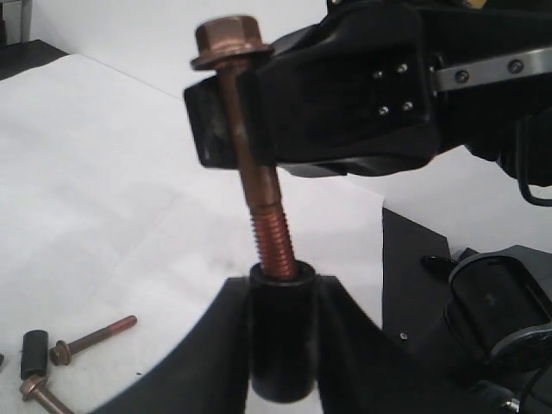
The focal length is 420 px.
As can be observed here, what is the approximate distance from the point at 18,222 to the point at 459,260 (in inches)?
25.74

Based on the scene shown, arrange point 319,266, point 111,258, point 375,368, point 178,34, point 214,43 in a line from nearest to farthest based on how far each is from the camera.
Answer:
1. point 375,368
2. point 214,43
3. point 111,258
4. point 319,266
5. point 178,34

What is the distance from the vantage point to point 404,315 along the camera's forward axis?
1.770 ft

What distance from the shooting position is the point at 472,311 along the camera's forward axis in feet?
1.277

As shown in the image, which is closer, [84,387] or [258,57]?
[258,57]

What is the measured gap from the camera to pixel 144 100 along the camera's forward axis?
2.300ft

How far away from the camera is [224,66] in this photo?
0.334ft

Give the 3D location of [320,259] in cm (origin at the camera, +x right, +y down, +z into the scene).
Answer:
(5.7, 9.3, 55.8)

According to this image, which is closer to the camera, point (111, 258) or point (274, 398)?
point (274, 398)

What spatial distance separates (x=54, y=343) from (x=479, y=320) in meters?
0.361

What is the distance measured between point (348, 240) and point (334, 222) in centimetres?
3.5

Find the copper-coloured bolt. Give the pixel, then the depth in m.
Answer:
[245,164], 0.105 m

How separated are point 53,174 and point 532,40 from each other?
0.492 m

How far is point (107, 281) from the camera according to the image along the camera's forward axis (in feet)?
1.349

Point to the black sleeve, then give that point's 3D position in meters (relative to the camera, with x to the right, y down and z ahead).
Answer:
[284, 344], at (0.002, 0.037, 0.101)

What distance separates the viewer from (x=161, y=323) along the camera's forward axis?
398 millimetres

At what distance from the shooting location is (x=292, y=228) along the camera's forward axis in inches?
23.17

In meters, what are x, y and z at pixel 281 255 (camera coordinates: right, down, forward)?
(0.001, 0.016, 0.104)

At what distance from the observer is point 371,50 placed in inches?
5.24
